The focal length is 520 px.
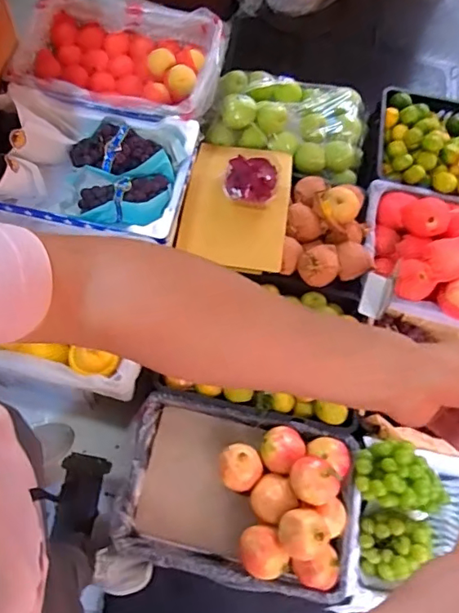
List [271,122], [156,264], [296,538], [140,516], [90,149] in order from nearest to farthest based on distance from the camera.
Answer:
1. [156,264]
2. [296,538]
3. [140,516]
4. [90,149]
5. [271,122]

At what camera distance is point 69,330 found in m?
0.338

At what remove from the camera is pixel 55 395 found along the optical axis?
1444 mm

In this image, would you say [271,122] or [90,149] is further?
[271,122]

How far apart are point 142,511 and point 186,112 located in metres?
0.985

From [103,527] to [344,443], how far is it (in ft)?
2.312

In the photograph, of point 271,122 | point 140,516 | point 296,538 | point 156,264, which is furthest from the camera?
point 271,122

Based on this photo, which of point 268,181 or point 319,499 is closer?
point 319,499

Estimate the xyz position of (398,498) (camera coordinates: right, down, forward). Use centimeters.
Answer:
(35.5, 41.1, 117.8)

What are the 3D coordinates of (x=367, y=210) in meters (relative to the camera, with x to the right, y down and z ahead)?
(0.374, -0.270, 1.475)

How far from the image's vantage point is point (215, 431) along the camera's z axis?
123.8cm

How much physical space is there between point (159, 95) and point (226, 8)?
112.7 cm

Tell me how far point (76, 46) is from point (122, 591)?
1534 millimetres

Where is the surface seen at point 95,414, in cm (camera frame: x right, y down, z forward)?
(-39.4, 31.3, 148.0)

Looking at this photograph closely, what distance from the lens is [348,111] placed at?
156.2 cm

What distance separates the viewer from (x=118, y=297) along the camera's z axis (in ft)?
1.106

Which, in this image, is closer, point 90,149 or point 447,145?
point 90,149

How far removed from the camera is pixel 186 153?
51.32 inches

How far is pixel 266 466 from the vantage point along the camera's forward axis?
1183 mm

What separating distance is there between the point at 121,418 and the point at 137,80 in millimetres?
989

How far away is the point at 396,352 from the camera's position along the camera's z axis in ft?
1.257

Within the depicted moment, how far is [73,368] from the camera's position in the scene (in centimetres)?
109.3

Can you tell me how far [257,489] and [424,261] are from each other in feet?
2.327
